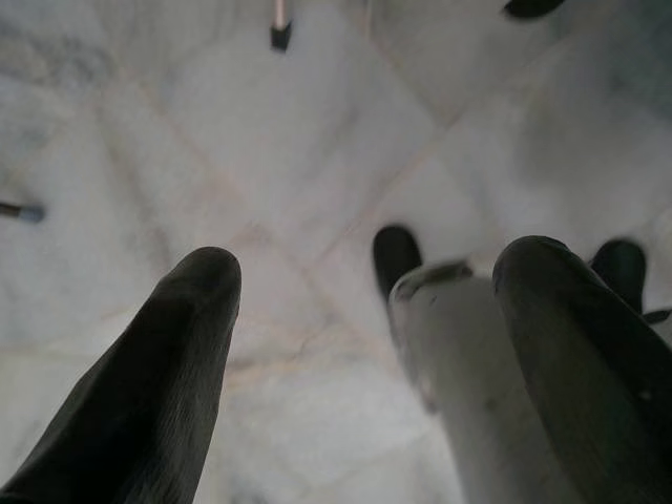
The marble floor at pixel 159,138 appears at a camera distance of 599 millimeters.
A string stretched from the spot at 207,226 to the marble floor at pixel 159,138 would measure 143 millimeters.
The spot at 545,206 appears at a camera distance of 581 millimeters.
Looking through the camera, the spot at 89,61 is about 590 millimeters away.
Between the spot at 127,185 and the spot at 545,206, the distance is 598 millimeters.
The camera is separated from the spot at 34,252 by 639 millimeters.
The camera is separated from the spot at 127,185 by 612 millimeters.
